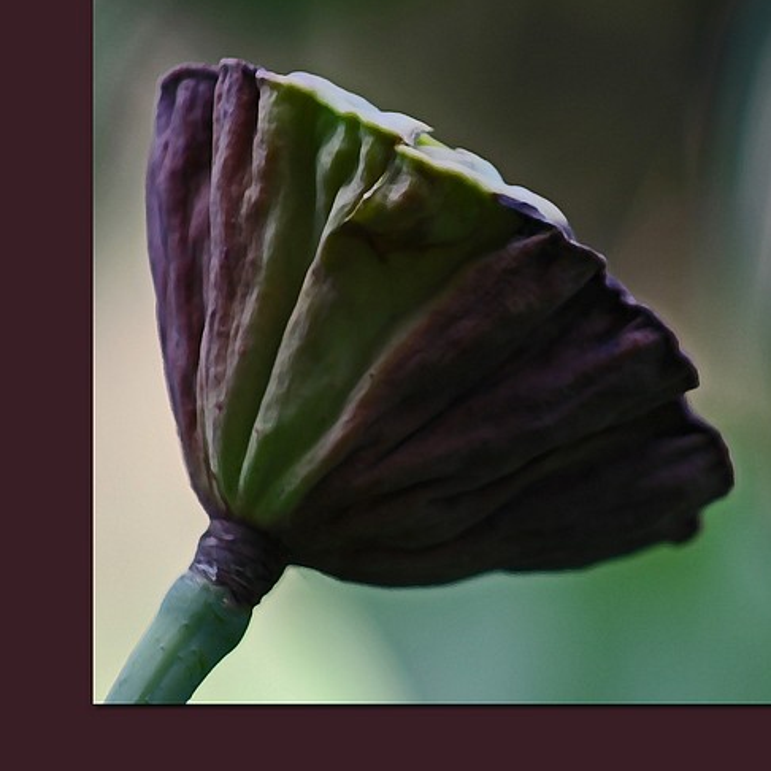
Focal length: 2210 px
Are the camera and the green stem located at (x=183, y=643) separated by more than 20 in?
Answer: No
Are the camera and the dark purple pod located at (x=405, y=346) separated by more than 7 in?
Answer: Yes
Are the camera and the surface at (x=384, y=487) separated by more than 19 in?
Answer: No
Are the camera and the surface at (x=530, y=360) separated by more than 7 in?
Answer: Yes
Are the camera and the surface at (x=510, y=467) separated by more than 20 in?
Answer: No
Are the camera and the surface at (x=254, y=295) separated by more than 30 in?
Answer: No
